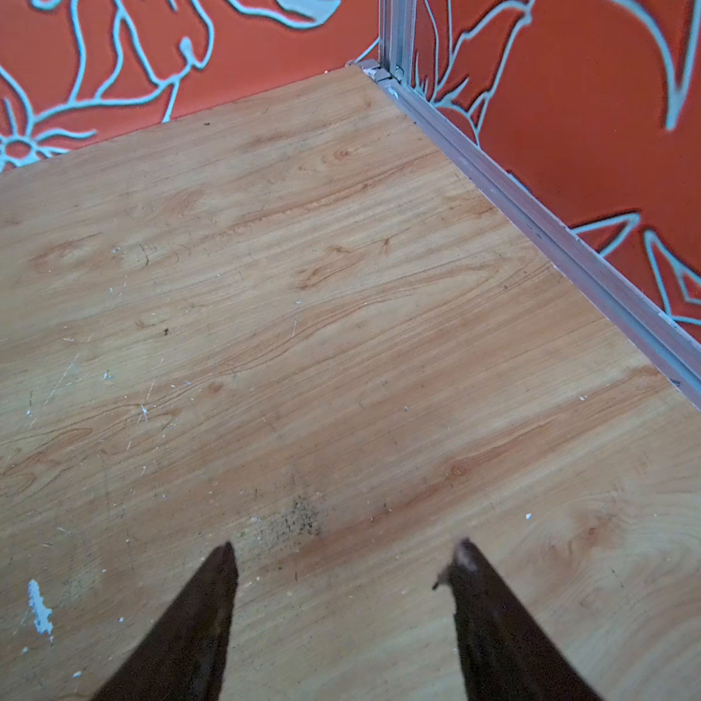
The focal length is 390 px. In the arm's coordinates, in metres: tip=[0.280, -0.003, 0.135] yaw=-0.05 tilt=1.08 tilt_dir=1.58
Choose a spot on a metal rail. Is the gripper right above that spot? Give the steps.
Metal rail: at (647, 316)
Where the gripper would land: (366, 600)
Gap right in the picture ≈ 0.236 m
Gap up in the picture ≈ 0.185 m
Picture right, in the arm's axes = (cos(yaw), sin(yaw)) = (cos(-0.05), sin(-0.05)) = (0.999, -0.050)
Picture up, in the arm's axes = (-sin(yaw), cos(yaw)) = (0.050, 0.999)
Move = gap right * picture right + gap up * picture up = 0.236 * (0.999, -0.050) + 0.185 * (0.050, 0.999) = (0.245, 0.173) m
New position = tip + move = (0.280, -0.003) + (0.245, 0.173) = (0.525, 0.170) m
Length of the move = sqrt(0.245^2 + 0.173^2) = 0.300 m
Lined up (within 0.02 m)? 0.300 >= 0.02, so no
